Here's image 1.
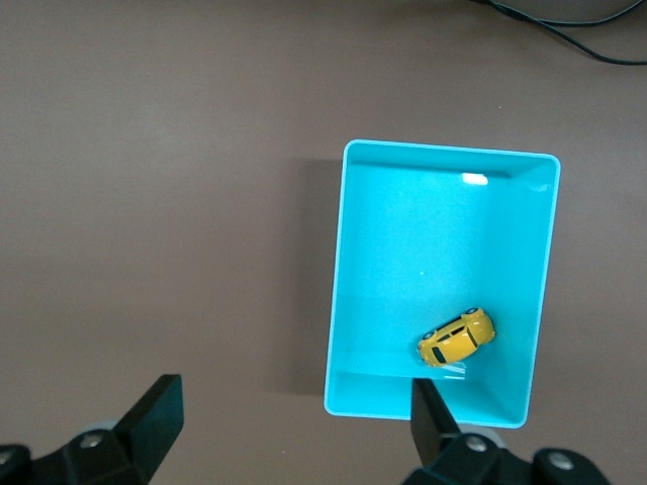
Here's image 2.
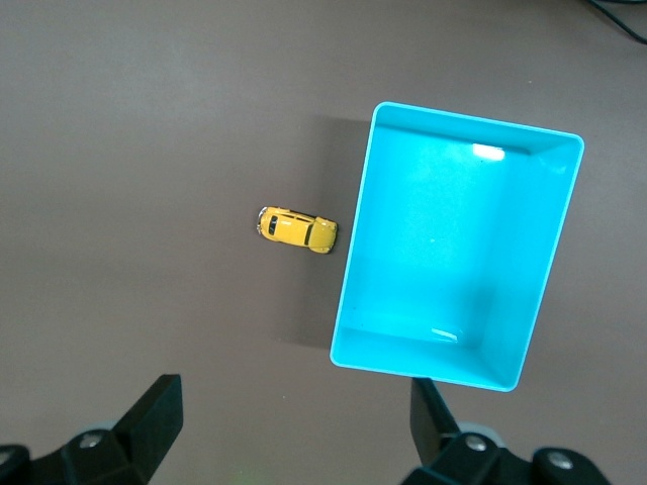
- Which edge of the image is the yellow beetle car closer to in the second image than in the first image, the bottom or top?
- top
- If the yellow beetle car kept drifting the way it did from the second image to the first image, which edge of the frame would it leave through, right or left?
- right
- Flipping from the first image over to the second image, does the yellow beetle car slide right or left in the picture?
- left
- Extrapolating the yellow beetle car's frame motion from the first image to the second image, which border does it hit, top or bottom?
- top
